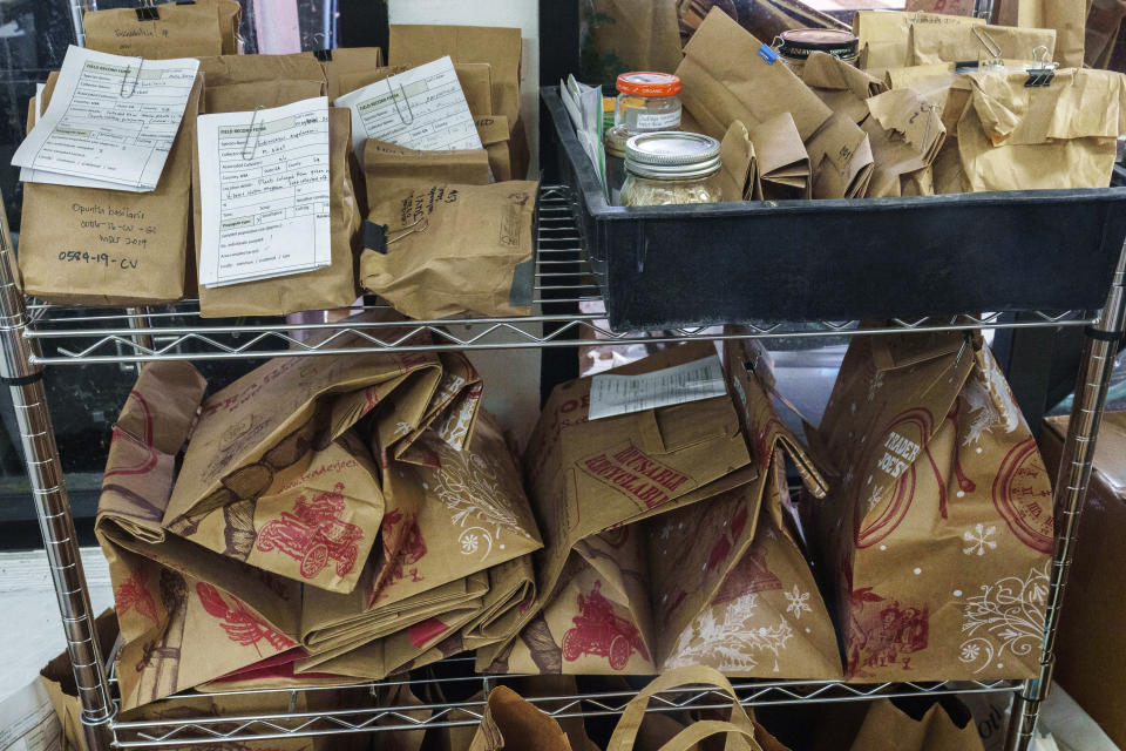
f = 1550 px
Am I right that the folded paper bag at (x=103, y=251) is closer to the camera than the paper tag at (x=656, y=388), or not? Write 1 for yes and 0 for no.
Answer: 1
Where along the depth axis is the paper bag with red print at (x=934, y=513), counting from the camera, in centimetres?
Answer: 152.0 cm
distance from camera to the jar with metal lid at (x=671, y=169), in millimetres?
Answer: 1387 mm
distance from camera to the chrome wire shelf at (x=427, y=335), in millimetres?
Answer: 1569 mm
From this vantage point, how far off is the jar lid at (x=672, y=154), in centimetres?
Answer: 139.2 cm
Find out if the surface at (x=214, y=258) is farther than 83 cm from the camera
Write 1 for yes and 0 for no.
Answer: 1
